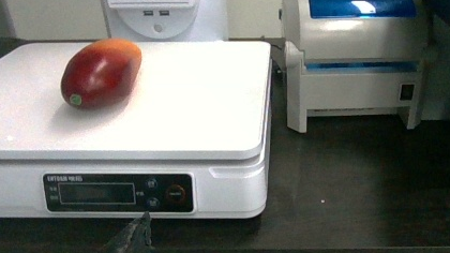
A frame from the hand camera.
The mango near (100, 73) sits 35.3 cm from the gripper's fingertips.
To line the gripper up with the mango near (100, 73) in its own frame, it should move 18.0 cm left and 8.2 cm down.
